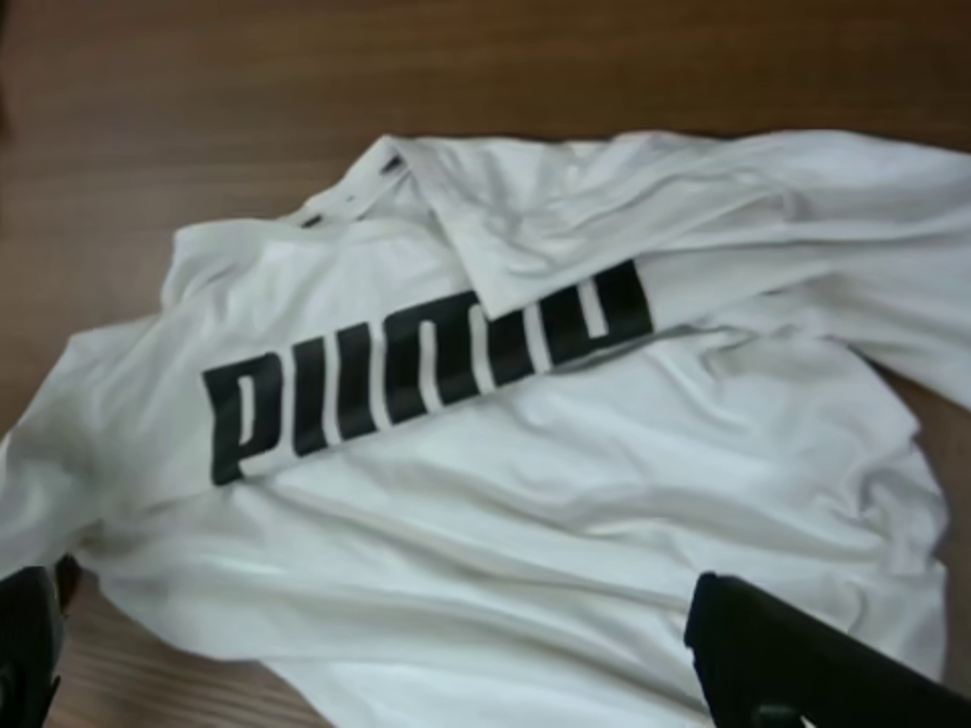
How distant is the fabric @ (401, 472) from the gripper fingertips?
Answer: about 0.276 m
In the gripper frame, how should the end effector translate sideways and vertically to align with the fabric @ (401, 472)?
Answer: 0.006 m right, then 0.139 m down
